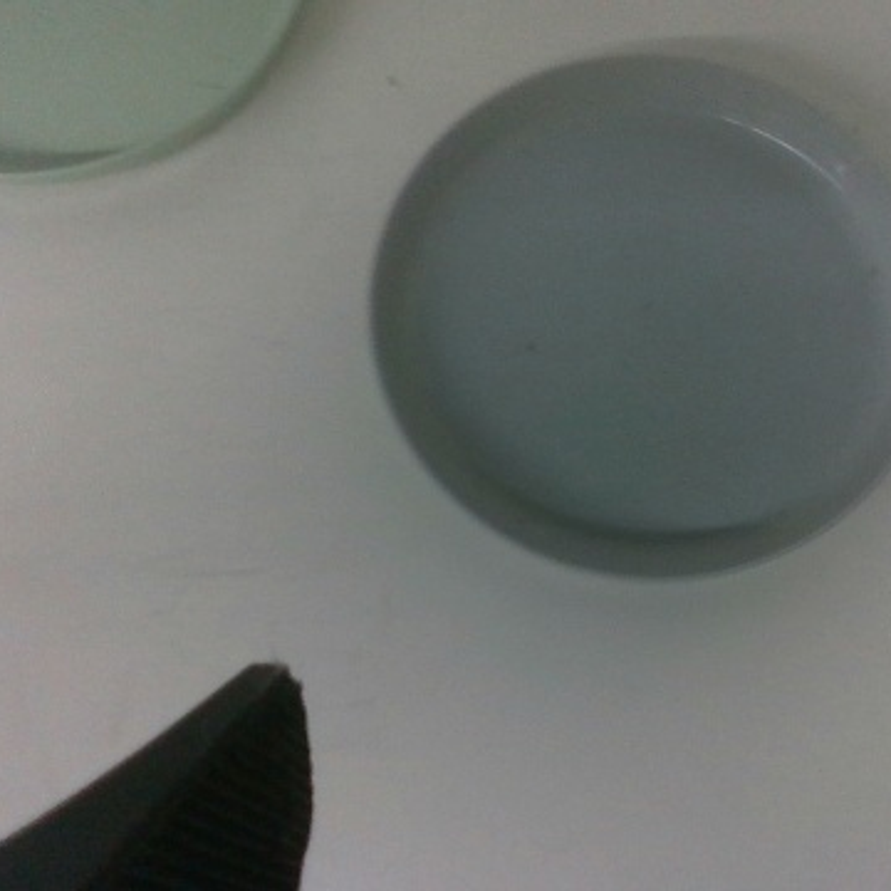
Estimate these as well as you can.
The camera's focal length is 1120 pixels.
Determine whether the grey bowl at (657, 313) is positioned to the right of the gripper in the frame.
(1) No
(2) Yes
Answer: 2
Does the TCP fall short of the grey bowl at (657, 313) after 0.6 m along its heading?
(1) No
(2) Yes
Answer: 1
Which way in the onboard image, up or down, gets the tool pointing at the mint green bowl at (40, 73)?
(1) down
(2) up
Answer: 2
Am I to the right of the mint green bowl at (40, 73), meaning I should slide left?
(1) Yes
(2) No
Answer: 1
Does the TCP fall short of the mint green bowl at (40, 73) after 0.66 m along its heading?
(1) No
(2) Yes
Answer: 1
